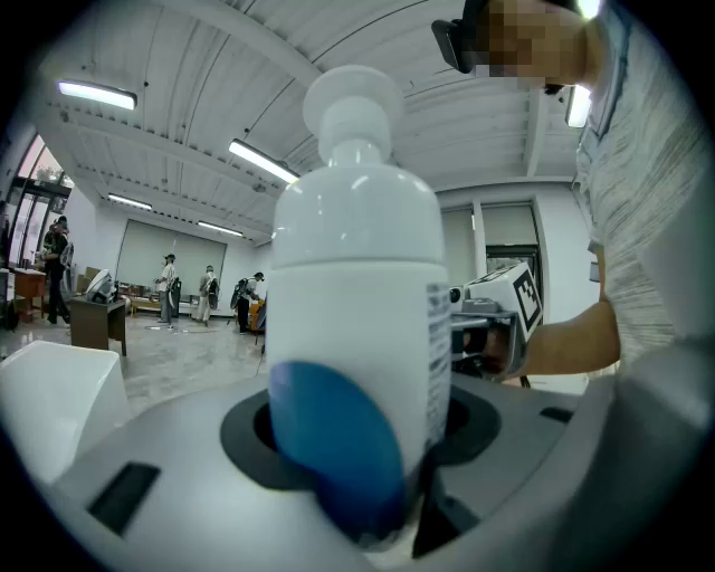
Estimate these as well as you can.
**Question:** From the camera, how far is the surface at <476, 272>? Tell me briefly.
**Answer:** The distance from the camera to the surface at <476, 272> is 1.9 meters.

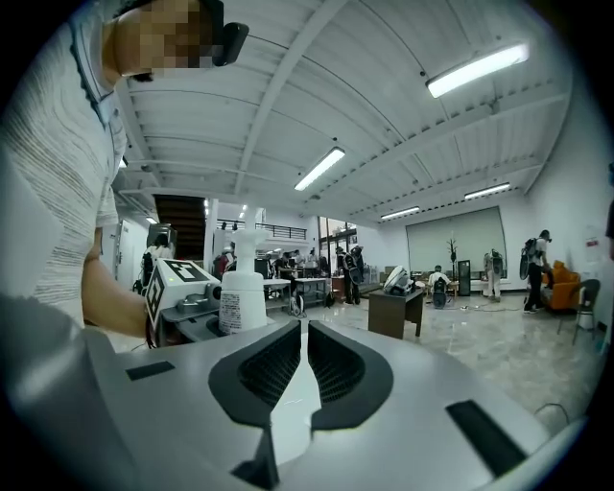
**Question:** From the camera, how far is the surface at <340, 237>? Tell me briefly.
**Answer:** The distance from the camera to the surface at <340, 237> is 5.3 meters.

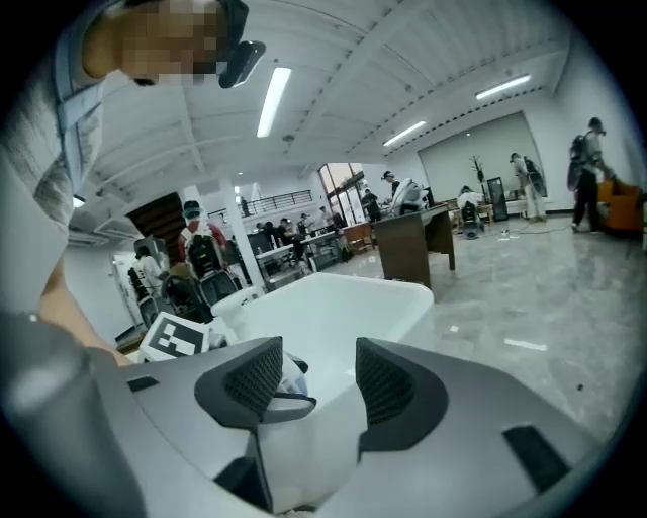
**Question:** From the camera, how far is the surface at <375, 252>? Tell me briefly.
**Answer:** The distance from the camera to the surface at <375, 252> is 3.5 meters.

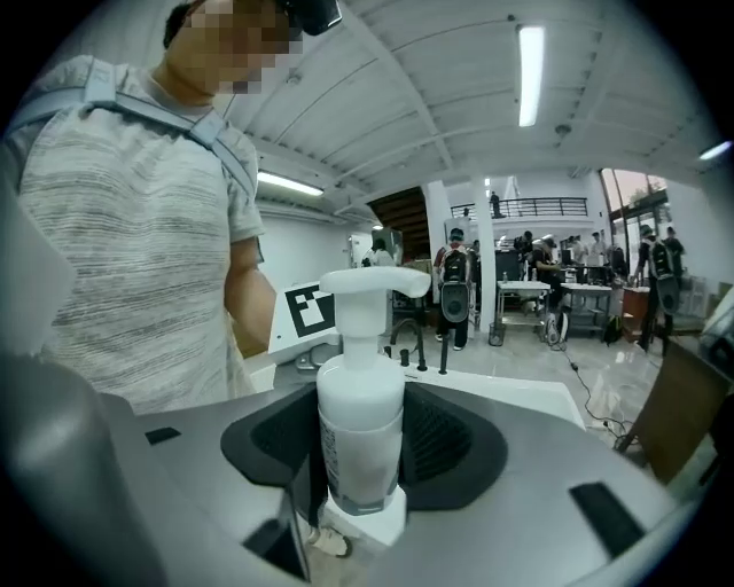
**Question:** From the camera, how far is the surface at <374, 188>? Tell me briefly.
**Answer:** The distance from the camera to the surface at <374, 188> is 3.2 meters.

